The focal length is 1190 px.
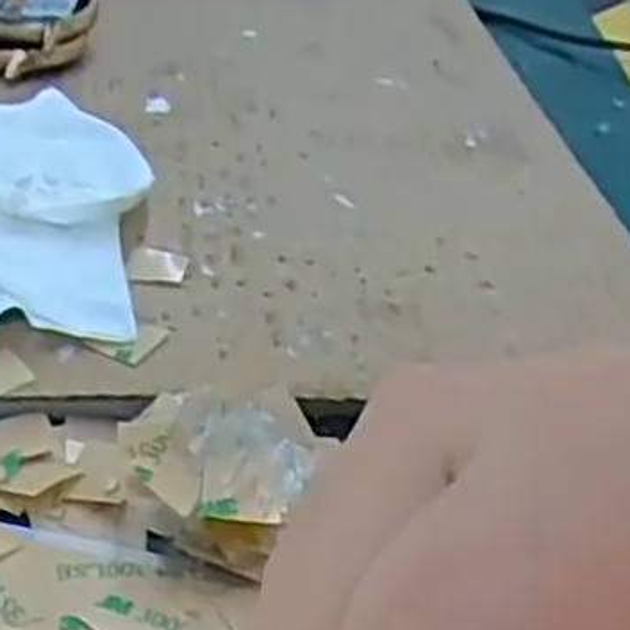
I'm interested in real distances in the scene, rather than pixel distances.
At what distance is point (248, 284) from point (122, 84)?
12.8cm

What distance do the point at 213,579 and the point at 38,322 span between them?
0.248 feet

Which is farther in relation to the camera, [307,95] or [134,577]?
[307,95]

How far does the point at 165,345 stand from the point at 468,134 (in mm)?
154

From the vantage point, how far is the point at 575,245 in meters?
0.334

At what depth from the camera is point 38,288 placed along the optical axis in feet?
0.914

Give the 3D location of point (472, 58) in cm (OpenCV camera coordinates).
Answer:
(5.9, -9.7, 45.1)

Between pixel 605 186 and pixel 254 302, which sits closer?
pixel 254 302

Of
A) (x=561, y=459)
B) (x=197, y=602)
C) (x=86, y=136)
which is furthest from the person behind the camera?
(x=86, y=136)

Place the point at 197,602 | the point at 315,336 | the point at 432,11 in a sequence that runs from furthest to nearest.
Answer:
the point at 432,11
the point at 315,336
the point at 197,602

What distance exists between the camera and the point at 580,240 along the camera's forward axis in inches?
13.31

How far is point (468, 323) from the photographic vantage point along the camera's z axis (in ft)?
0.969

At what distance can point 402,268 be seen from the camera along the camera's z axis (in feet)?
1.019

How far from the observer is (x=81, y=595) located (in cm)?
22.1

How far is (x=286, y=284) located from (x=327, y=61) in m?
0.145

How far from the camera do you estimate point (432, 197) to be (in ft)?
1.132

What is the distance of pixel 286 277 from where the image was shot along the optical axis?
302 millimetres

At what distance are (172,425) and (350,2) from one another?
0.955ft

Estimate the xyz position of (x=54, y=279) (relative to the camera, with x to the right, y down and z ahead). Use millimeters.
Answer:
(-63, -9, 285)

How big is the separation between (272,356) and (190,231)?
5.8 cm

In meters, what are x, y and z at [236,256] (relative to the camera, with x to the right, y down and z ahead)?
(-0.021, -0.015, 0.310)

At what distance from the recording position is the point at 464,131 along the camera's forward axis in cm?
38.8

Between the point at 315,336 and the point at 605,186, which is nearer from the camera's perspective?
the point at 315,336
